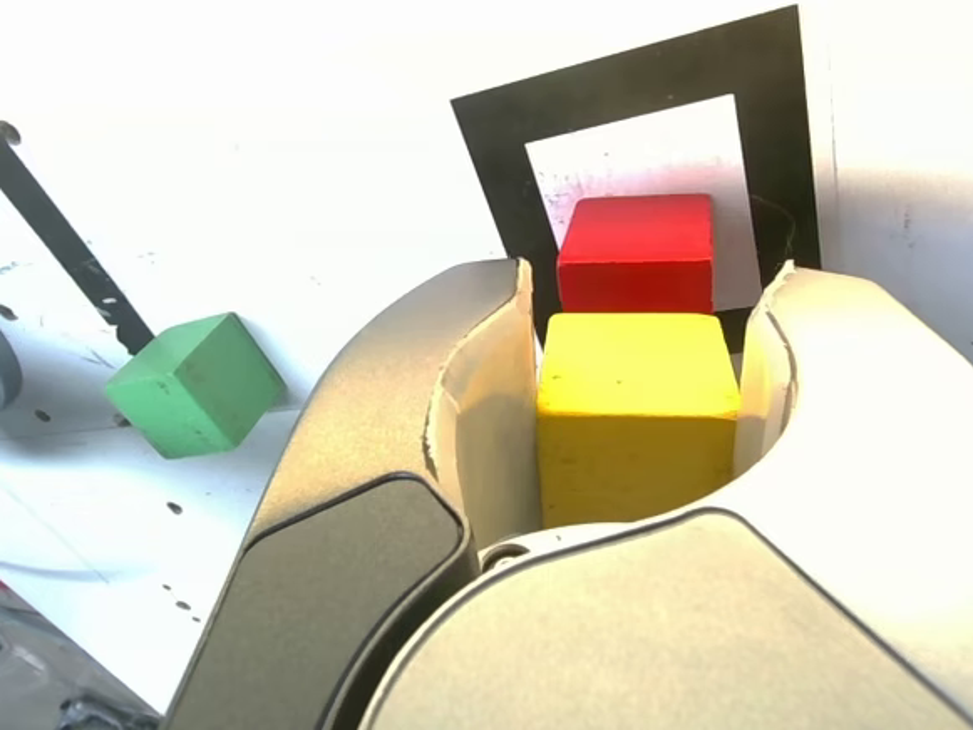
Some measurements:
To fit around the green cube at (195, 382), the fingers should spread 5.7 cm.
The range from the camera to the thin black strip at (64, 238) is 26.1 cm.
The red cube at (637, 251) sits 17.4 cm from the camera.
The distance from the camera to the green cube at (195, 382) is 24.3 cm.
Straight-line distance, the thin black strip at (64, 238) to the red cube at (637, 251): 23.4 cm.
